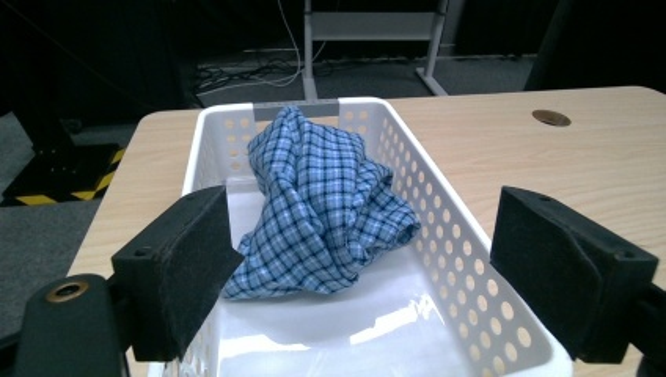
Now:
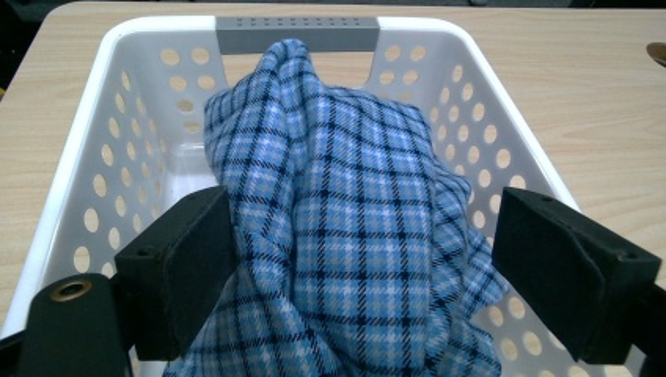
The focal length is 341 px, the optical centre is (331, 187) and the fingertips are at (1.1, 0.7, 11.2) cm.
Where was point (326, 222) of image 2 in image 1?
[309, 178]
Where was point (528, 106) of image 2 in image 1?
[450, 148]
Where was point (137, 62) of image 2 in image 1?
[212, 128]
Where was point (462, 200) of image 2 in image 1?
[377, 174]
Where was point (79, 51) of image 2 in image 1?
[161, 137]
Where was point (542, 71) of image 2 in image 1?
[460, 130]
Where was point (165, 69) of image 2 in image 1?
[226, 132]
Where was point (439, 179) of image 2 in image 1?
[365, 163]
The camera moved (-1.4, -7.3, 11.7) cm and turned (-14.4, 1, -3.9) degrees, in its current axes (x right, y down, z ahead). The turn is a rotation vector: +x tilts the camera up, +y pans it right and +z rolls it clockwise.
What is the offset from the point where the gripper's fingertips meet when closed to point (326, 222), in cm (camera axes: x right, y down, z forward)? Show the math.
Same point in image 1: (309, 178)
Lens distortion: small
With the camera's turn undone = (309, 178) rotated by (14.4, -1, 3.9) degrees = (306, 88)
Shift in y = 88 − 222 = -134 px
Pixels from centre = 88 − 187 = -99 px
Depth = (focal length × move down − pixels from centre × move ahead) / shift = (341 × (-7.3) − (-99) × 11.7) / (-134) = (-2489.3 − (-1158.3)) / (-134) = -1331 / (-134) = 9.9 cm
Right of the camera = (x − centre x) × depth / focal length = (326 − 331) × 9.9 / 341 = -0.1 cm
Down from the camera = (y − centre y) × depth / focal length = (222 − 187) × 9.9 / 341 = 1.0 cm
Offset = (right, down, depth) − fingertips = (-0.1, 1.0, 9.9) − (1.1, 0.7, 11.2) = (-1.2, 0.3, -1.3) cm
Is that point where the fingertips would close? yes
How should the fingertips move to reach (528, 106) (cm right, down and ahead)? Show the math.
Same point in image 1: (450, 148)
Lens distortion: small
With the camera's turn undone = (450, 148) rotated by (14.4, -1, 3.9) degrees = (456, 66)
Shift in x = 456 − 528 = -72 px
Pixels from centre = 456 − 331 = 125 px
Depth = (focal length × move right − pixels from centre × move ahead) / shift = (341 × (-1.4) − 125 × 11.7) / (-72) = (-477.4 − 1462.5) / (-72) = -1939.9 / (-72) = 26.9 cm
Right of the camera ≈ 15.7 cm
Down from the camera ≈ -6.5 cm
Offset = (right, down, depth) − fingertips = (15.7, -6.5, 26.9) − (1.1, 0.7, 11.2) = (14.6, -7.2, 15.7) cm
Is that point where the fingertips would close? no
